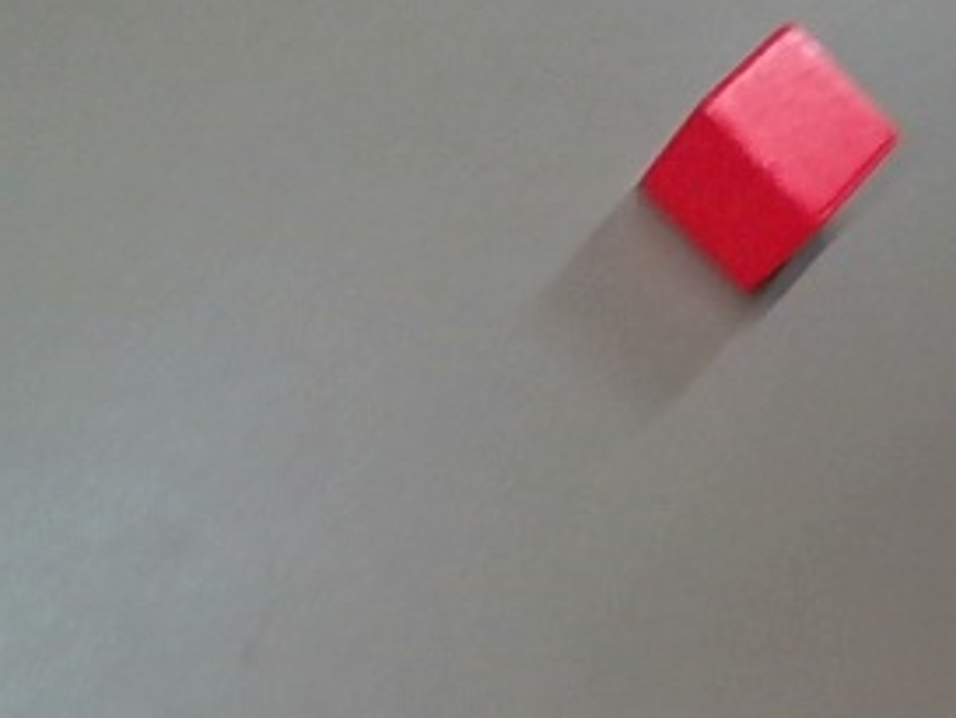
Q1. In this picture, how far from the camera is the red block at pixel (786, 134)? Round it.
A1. Looks like 40 centimetres.

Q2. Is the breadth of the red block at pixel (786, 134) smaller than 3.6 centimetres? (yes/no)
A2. No.

